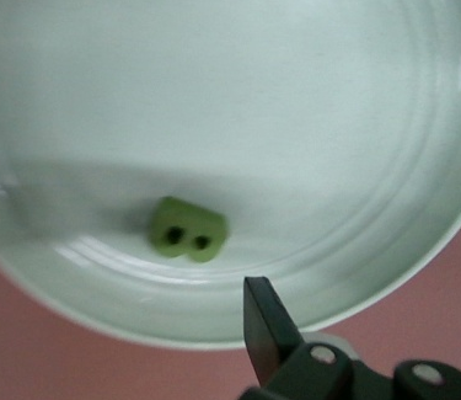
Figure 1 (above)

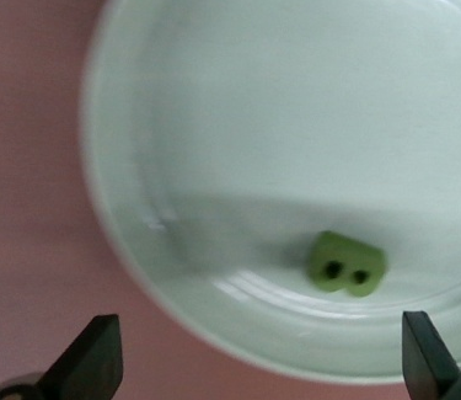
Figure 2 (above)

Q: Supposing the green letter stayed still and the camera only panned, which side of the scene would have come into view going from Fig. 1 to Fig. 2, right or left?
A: left
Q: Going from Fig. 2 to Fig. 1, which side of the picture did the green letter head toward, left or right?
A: left
